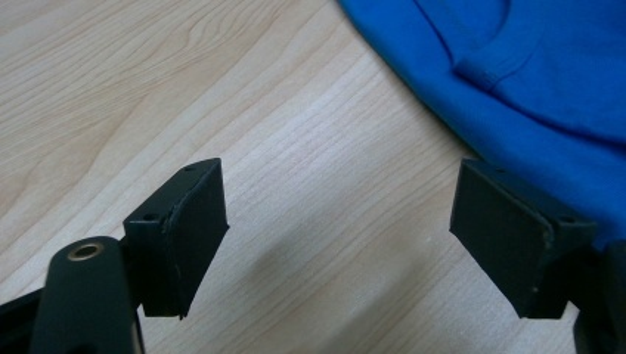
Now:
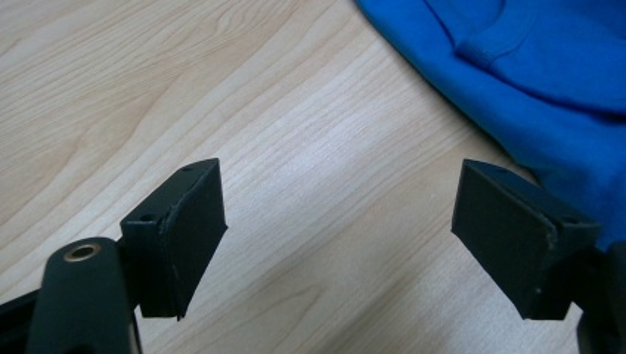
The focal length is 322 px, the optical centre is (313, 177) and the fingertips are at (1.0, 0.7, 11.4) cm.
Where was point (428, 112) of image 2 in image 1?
[424, 139]
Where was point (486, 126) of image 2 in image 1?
[490, 159]
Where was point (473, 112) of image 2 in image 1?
[474, 142]
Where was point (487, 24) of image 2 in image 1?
[490, 37]
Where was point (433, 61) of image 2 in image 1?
[429, 80]
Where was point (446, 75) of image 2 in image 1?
[444, 98]
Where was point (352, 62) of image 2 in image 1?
[338, 79]
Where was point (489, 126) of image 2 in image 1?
[493, 159]
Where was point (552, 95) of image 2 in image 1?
[567, 124]
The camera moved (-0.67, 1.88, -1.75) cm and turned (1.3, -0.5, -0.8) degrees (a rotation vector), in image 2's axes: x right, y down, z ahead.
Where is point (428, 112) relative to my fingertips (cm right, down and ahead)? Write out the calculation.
Match in image 1: (424, 139)
Lens distortion: small
Without the rotation = (424, 139) rotated by (-1.3, 0.5, 0.8) degrees = (427, 148)
Shift in y = 148 − 112 = 36 px
Pixels from centre = 148 − 177 = -29 px
Depth = (focal length × move down − pixels from centre × move ahead) / shift = (322 × 1.88 − (-29) × (-1.75)) / 36 = (605.36 − 50.75) / 36 = 554.61 / 36 = 15.4 cm
Right of the camera = (x − centre x) × depth / focal length = (428 − 313) × 15.4 / 322 = 5.5 cm
Down from the camera = (y − centre y) × depth / focal length = (112 − 177) × 15.4 / 322 = -3.1 cm
From the fingertips = (right, down, depth) − fingertips = (5.5, -3.1, 15.4) − (1.0, 0.7, 11.4) = (4.5, -3.8, 4.0) cm
Would the fingertips close on that exact spot? no
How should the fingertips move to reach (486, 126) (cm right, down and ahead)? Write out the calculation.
Match in image 1: (490, 159)
Lens distortion: small
Without the rotation = (490, 159) rotated by (-1.3, 0.5, 0.8) degrees = (494, 169)
Shift in y = 169 − 126 = 43 px
Pixels from centre = 169 − 177 = -8 px
Depth = (focal length × move down − pixels from centre × move ahead) / shift = (322 × 1.88 − (-8) × (-1.75)) / 43 = (605.36 − 14) / 43 = 591.36 / 43 = 13.8 cm
Right of the camera = (x − centre x) × depth / focal length = (486 − 313) × 13.8 / 322 = 7.4 cm
Down from the camera = (y − centre y) × depth / focal length = (126 − 177) × 13.8 / 322 = -2.2 cm
From the fingertips = (right, down, depth) − fingertips = (7.4, -2.2, 13.8) − (1.0, 0.7, 11.4) = (6.4, -2.9, 2.4) cm
Would the fingertips close on that exact spot? no
